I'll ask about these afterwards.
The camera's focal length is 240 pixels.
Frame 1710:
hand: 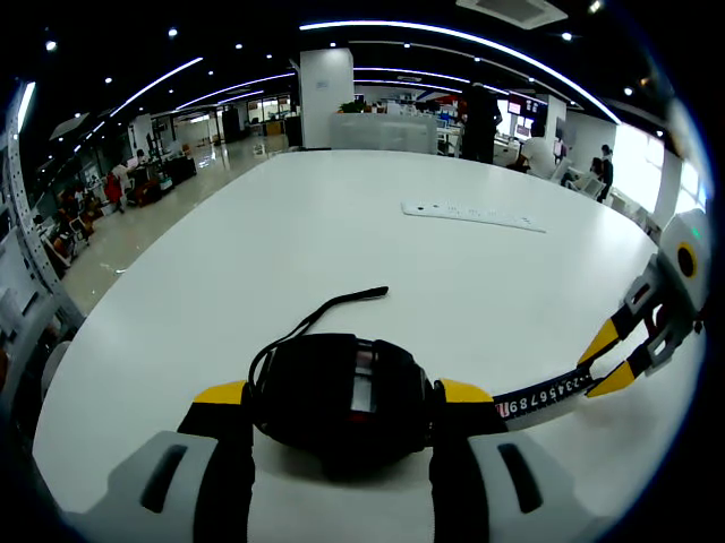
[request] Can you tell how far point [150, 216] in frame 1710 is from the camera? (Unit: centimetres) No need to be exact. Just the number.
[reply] 255
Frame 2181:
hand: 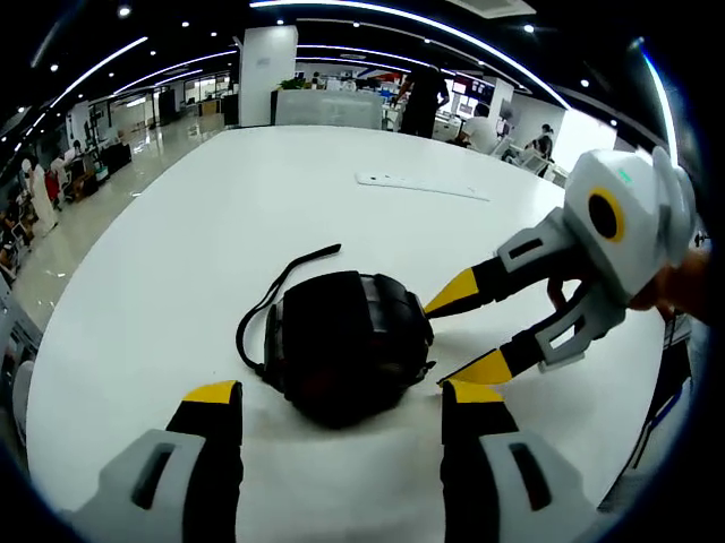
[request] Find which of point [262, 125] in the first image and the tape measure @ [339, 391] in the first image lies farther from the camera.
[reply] point [262, 125] in the first image
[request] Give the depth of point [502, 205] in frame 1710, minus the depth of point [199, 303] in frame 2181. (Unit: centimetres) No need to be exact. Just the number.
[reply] 26
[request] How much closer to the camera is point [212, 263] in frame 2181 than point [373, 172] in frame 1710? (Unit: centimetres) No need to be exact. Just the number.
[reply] 37
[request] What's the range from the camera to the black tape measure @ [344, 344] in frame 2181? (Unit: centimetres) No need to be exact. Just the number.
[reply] 9
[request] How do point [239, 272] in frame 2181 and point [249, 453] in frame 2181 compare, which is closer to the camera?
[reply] point [249, 453] in frame 2181
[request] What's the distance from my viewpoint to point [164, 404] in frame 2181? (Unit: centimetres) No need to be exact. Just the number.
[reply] 12
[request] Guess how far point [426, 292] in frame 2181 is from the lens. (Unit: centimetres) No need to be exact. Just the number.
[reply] 23
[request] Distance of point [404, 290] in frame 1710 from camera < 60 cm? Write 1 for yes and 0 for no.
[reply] 1
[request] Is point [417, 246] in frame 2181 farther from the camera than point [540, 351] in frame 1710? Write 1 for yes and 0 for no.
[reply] 1
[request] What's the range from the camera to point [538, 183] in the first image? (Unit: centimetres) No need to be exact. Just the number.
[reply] 69
